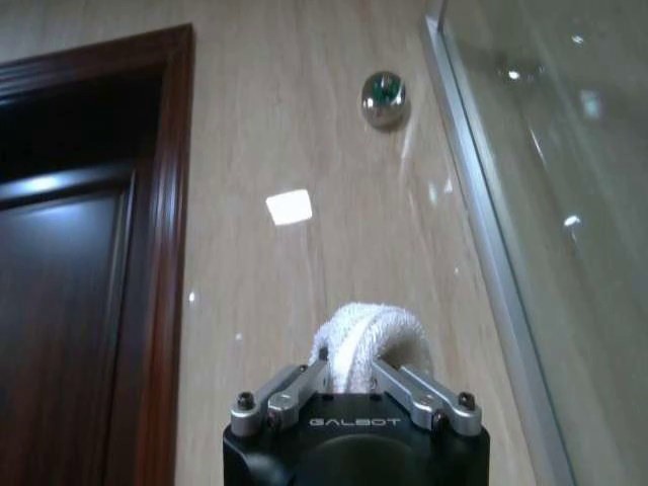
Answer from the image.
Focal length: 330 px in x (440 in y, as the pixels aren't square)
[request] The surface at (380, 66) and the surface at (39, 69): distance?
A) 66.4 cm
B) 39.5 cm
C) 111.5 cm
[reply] A)
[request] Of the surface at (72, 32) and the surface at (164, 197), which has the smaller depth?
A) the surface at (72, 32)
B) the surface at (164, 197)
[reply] B)
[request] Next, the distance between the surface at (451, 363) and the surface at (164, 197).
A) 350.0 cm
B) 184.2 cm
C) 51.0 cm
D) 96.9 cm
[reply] C)
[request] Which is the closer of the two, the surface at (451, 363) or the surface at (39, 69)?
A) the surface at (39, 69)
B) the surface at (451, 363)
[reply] B)
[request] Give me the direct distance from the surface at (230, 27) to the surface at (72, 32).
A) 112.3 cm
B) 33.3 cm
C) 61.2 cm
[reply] B)
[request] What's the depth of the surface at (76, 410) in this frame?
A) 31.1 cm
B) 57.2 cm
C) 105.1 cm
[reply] B)
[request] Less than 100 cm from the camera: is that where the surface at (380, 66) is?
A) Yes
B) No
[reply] A)
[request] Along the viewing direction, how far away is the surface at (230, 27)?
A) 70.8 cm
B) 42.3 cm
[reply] A)
